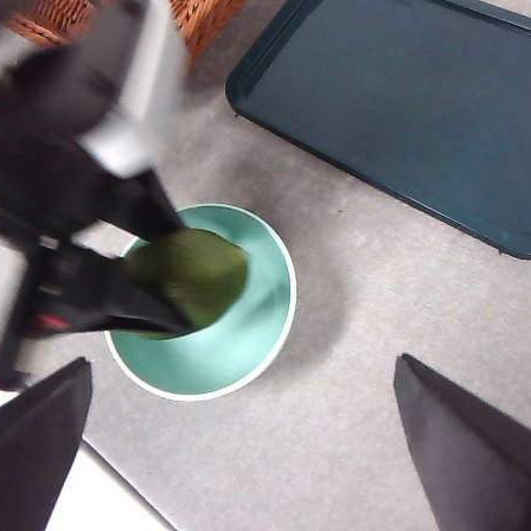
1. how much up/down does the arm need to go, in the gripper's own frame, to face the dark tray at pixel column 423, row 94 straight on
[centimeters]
3.4 cm up.
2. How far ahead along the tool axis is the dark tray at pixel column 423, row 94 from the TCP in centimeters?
29.5 cm.
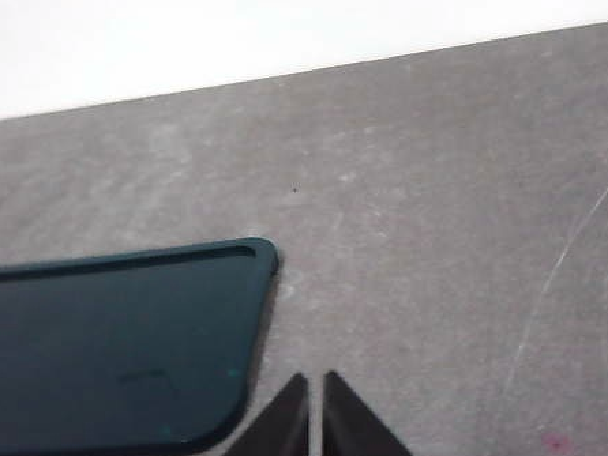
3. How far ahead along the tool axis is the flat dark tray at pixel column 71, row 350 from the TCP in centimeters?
19.6 cm.
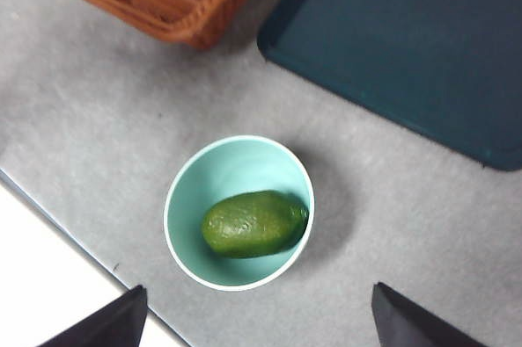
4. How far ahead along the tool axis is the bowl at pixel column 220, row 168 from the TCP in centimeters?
22.1 cm.
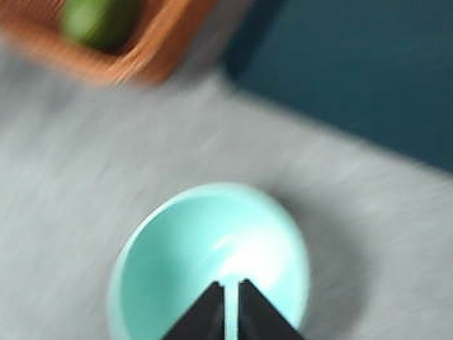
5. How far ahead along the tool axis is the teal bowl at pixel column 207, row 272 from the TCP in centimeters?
22.9 cm.
